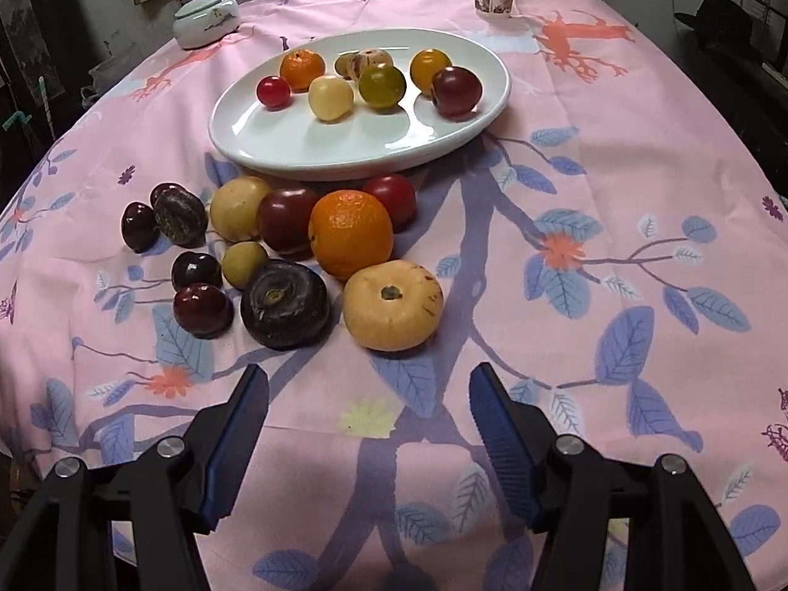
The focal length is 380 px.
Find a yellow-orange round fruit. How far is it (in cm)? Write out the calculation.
Location: (350, 230)
Edge pixels: (311, 248), (388, 213)
Size in the image = √((388 − 311)² + (248 − 213)²) = 85 px
Real size ≈ 4.2 cm
Depth = focal length × real size ÷ size in the image = 380 × 4.2 ÷ 85 = 18.8 cm
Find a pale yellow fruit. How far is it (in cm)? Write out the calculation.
Location: (392, 303)
Edge pixels: (344, 320), (441, 293)
Size in the image = √((441 − 344)² + (320 − 293)²) = 101 px
Real size ≈ 4.5 cm
Depth = focal length × real size ÷ size in the image = 380 × 4.5 ÷ 101 = 16.9 cm
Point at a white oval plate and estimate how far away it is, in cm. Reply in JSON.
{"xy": [291, 143], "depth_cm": 28.8}
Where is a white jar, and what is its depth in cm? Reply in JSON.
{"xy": [205, 20], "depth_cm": 53.2}
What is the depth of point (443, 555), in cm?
10.5
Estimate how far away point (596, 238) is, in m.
0.20
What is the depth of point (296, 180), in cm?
24.5
